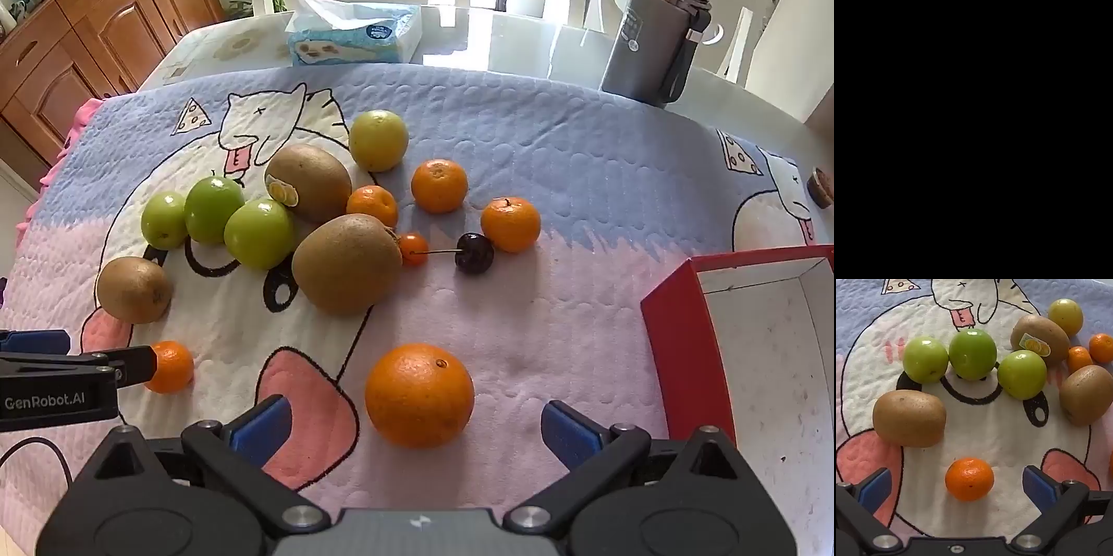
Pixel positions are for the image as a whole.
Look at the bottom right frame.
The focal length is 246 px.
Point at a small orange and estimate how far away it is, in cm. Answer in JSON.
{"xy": [969, 479], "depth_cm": 19.3}
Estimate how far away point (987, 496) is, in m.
0.22
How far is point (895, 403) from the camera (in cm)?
20.1
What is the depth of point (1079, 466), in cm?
22.7
